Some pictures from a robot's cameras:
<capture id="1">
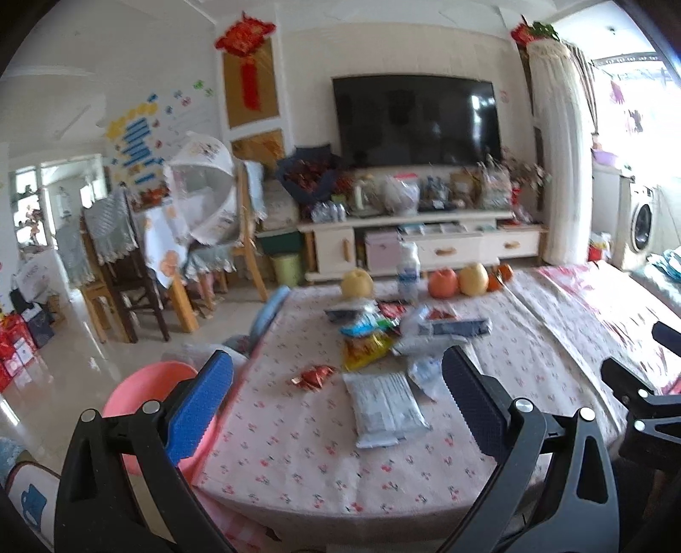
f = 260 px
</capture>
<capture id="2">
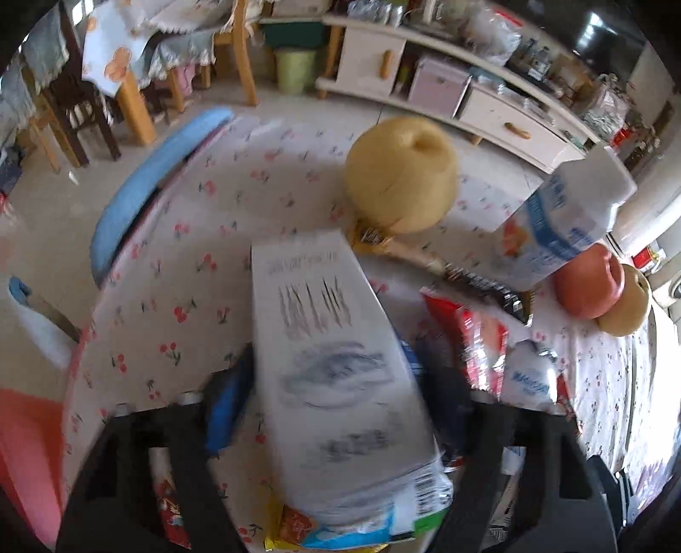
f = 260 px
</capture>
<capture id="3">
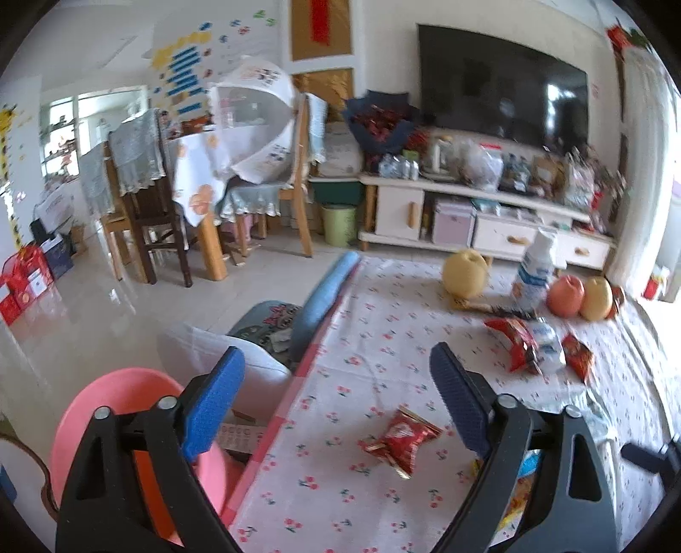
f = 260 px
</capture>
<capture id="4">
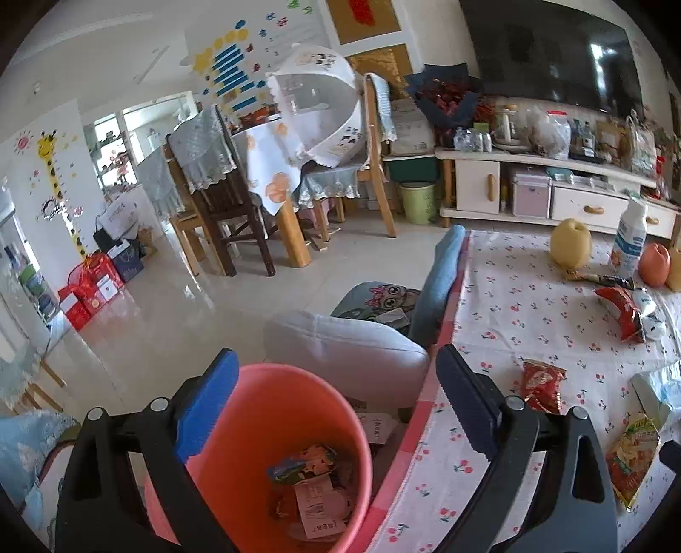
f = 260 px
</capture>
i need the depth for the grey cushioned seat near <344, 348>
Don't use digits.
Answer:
twelve inches
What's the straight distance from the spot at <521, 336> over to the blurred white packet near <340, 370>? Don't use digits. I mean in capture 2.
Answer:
six inches
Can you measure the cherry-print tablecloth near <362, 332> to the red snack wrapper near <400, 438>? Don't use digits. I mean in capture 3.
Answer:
seven inches
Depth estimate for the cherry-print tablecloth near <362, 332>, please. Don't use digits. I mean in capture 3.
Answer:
thirteen inches
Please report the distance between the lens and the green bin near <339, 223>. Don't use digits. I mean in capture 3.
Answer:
sixty inches
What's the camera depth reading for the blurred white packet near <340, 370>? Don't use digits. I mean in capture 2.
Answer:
three inches
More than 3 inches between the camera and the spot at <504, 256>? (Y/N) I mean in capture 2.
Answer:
Y
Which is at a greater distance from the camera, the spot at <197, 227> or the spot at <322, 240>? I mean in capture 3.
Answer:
the spot at <322, 240>
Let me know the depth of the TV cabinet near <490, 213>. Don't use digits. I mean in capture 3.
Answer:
forty-eight inches
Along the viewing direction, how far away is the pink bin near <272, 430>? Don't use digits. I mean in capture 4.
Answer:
eleven inches
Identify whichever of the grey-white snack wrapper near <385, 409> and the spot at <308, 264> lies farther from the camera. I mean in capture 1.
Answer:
the spot at <308, 264>
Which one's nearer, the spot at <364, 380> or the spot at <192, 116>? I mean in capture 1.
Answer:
the spot at <364, 380>
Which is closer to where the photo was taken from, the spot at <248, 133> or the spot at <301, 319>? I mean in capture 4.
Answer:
the spot at <301, 319>
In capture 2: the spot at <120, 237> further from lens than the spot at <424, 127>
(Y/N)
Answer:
Y
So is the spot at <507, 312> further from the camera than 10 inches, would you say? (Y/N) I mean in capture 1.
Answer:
Y
